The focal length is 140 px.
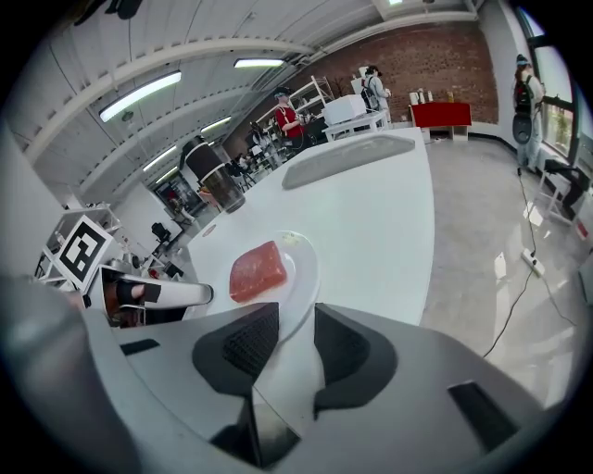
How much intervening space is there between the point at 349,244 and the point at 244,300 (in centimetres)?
12.8

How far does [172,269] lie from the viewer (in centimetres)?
202.5

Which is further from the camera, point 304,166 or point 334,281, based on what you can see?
point 304,166

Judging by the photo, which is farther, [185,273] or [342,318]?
[185,273]

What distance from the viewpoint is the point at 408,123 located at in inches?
84.01

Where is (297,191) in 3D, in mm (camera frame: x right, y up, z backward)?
(4, 103, -318)

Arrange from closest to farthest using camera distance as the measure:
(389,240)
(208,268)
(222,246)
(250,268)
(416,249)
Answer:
(416,249) < (389,240) < (250,268) < (208,268) < (222,246)

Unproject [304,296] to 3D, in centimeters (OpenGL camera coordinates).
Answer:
(0.7, -5.3, -11.4)

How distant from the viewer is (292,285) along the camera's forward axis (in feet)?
0.42

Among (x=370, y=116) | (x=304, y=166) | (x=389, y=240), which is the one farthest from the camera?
(x=370, y=116)

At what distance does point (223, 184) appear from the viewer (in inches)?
15.05

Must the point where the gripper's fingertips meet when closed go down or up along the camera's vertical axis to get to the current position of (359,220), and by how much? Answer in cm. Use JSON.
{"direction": "up", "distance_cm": 7.1}

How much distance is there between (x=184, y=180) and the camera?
4.75 m

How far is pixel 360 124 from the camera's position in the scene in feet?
3.39

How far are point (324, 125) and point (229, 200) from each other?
11.490 ft

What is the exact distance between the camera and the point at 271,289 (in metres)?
0.14

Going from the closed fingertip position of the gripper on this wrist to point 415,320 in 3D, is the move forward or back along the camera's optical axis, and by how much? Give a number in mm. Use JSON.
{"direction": "back", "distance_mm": 36}

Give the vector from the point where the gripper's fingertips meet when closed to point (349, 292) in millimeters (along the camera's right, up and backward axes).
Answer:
(52, 5, -3)

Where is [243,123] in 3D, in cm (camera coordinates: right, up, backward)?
(-216.7, 460.1, -467.2)

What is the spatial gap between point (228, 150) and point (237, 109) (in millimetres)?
1839

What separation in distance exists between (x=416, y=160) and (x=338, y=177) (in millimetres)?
165

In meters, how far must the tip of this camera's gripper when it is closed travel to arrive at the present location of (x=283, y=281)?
0.03

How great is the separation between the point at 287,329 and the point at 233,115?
6613 millimetres

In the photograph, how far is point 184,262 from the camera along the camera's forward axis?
9.263ft

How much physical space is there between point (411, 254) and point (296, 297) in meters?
0.11

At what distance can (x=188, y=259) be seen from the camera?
2819 millimetres

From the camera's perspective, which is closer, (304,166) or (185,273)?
(304,166)
